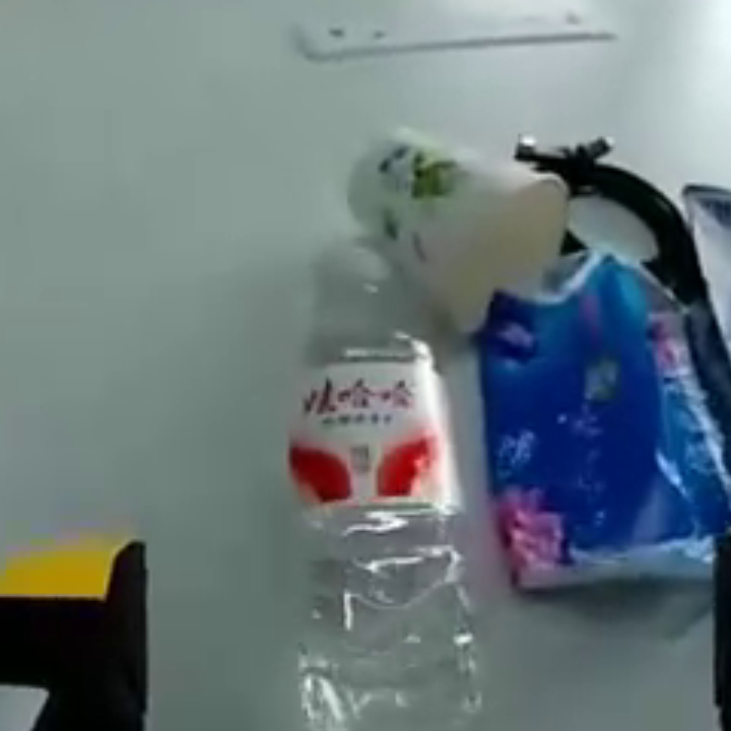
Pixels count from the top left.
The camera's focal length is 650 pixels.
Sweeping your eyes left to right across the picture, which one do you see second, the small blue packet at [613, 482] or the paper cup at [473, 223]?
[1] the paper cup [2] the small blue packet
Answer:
[2]
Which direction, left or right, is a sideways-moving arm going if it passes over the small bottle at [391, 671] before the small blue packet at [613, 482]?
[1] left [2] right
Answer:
[2]
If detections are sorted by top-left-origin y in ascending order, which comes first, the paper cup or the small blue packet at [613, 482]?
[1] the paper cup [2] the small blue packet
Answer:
[1]
